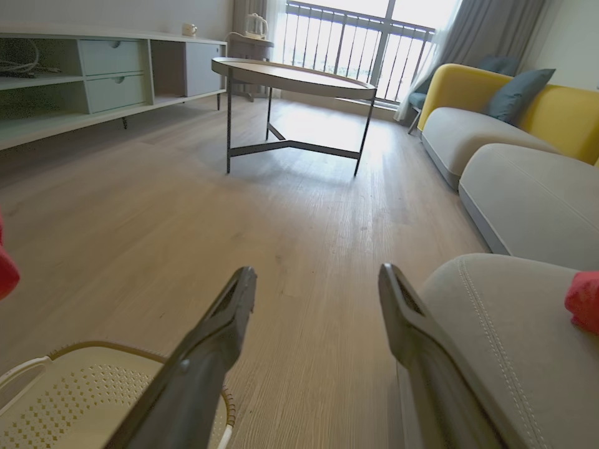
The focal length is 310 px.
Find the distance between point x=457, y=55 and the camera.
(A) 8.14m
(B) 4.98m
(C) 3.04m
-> (C) 3.04m
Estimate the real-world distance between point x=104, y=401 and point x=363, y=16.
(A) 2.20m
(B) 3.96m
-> (B) 3.96m
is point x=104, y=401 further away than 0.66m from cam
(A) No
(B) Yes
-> (A) No
